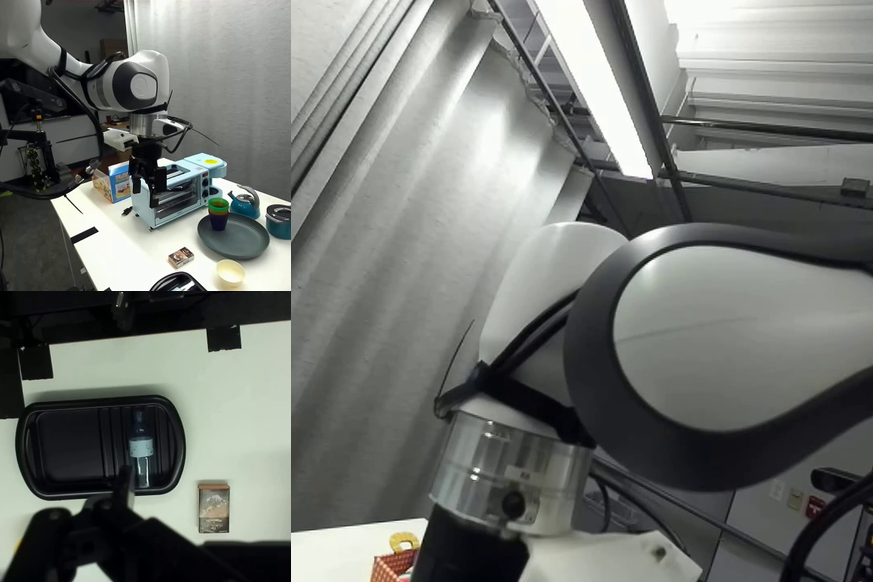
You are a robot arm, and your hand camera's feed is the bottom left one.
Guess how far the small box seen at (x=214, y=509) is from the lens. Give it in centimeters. 47.3 cm
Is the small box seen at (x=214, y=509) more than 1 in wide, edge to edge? yep
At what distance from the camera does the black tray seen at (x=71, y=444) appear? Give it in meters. 0.476 m
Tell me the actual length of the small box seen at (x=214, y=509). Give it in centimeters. 8.1 cm
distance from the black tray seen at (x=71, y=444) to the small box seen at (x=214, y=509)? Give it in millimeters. 251 mm
